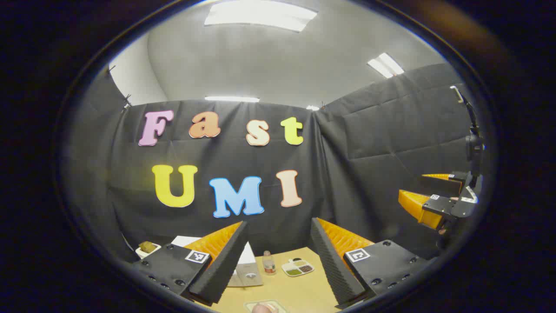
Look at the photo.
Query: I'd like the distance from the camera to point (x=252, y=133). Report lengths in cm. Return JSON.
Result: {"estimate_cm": 111}
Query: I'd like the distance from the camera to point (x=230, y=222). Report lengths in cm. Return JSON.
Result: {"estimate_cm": 86}
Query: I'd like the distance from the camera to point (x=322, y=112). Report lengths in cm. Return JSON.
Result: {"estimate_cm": 134}
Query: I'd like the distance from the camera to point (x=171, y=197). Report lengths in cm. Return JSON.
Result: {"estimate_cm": 72}
